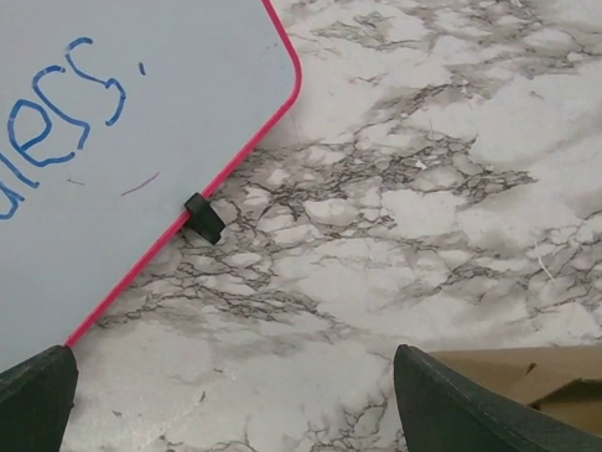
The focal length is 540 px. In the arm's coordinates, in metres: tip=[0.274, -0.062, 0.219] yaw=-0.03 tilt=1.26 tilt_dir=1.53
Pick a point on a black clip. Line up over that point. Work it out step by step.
Black clip: at (205, 222)
Going straight down, the gripper lands at: (233, 443)
Gap right in the image ≈ -0.021 m
Gap up in the image ≈ 0.138 m
Image right, in the arm's axes = (cos(yaw), sin(yaw)) = (cos(-0.03), sin(-0.03)) = (1.000, -0.030)
Image up, in the arm's axes = (-sin(yaw), cos(yaw)) = (0.030, 1.000)
Move = gap right × image right + gap up × image up = -0.021 × (1.000, -0.030) + 0.138 × (0.030, 1.000) = (-0.017, 0.139) m
Target = tip + move = (0.274, -0.062) + (-0.017, 0.139) = (0.257, 0.077) m
Distance to move = √((-0.017)² + 0.139²) = 0.140 m
Lined up before moving (within 0.02 m)? 0.140 ≥ 0.02, so no
